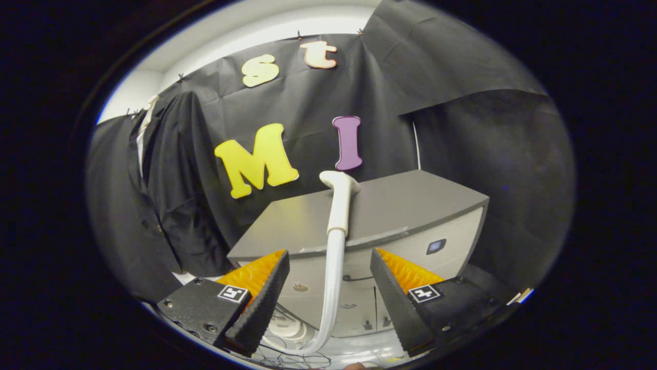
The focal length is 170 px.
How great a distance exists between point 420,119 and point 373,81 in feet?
1.011

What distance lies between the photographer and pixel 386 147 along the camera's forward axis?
72.7 centimetres

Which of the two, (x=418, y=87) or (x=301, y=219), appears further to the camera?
(x=418, y=87)

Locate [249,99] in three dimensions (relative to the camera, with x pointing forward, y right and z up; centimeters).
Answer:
(58.9, -39.2, 47.0)

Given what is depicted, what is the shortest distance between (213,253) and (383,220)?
1.299ft

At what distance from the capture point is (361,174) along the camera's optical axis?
0.814 metres

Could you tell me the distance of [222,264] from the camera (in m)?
0.297

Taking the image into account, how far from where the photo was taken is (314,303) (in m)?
0.285

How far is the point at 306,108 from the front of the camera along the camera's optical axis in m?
0.658

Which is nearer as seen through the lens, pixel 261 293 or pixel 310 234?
pixel 261 293

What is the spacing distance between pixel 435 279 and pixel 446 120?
0.586 metres

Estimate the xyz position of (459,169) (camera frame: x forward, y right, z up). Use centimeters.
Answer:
(46.2, 45.2, 7.2)

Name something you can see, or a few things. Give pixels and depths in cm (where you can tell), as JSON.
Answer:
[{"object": "steamer wand", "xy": [340, 203], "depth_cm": 28.1}, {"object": "dark jacket", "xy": [174, 174]}, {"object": "grey cabinet", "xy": [410, 200], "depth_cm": 32.5}]

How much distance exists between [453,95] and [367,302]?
0.689 metres

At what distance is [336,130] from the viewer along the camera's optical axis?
0.719 meters

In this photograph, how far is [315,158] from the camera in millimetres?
740

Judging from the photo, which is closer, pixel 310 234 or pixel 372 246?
pixel 372 246

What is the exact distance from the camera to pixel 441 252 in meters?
0.256
